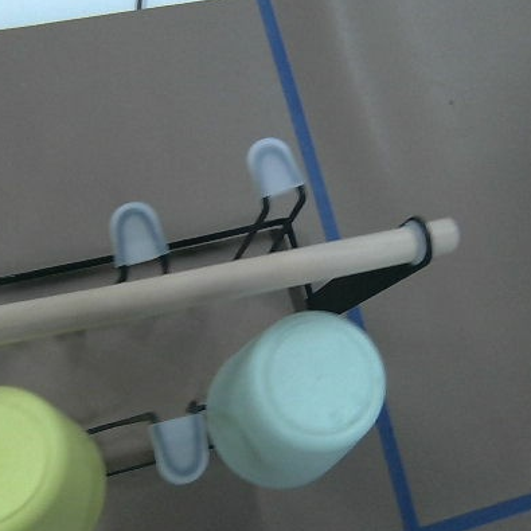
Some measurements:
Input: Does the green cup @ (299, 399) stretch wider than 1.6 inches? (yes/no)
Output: Yes
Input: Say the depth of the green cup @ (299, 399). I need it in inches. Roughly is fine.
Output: 10 inches
